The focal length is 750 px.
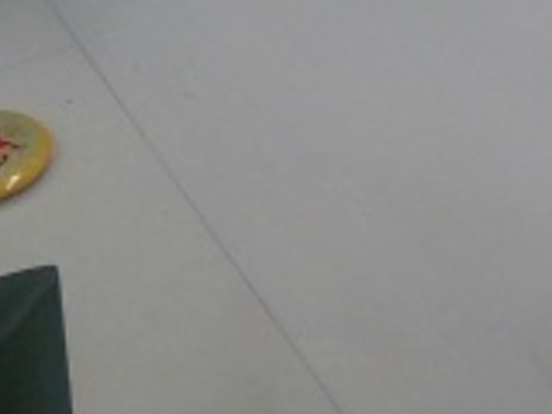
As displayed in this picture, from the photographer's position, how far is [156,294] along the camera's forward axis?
0.684 ft

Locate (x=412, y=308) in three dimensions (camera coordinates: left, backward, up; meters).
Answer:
(-0.038, -0.205, -0.028)

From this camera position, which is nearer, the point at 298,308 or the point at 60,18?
the point at 298,308

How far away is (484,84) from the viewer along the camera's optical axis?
272mm

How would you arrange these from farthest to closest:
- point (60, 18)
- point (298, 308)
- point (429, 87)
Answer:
point (60, 18), point (429, 87), point (298, 308)

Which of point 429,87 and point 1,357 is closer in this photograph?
point 1,357

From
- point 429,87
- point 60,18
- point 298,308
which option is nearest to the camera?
point 298,308

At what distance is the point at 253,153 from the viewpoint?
9.73 inches

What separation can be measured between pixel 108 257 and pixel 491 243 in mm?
112

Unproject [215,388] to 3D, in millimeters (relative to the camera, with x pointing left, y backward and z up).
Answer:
(15, -188, -46)

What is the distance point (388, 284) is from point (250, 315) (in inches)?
1.58

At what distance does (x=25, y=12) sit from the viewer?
30.0cm

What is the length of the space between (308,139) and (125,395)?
0.107 m

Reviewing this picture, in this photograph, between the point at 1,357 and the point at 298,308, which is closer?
the point at 1,357

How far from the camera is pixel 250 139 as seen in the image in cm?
25.2

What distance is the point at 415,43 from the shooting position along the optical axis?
28.9 centimetres

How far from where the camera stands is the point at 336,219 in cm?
22.7

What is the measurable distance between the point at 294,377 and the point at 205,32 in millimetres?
153

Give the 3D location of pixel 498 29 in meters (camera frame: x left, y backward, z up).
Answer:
(-0.087, -0.296, 0.069)

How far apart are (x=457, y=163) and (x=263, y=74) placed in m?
0.078

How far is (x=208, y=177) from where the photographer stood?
240 millimetres

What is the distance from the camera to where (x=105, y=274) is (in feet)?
0.700

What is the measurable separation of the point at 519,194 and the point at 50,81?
0.544 ft
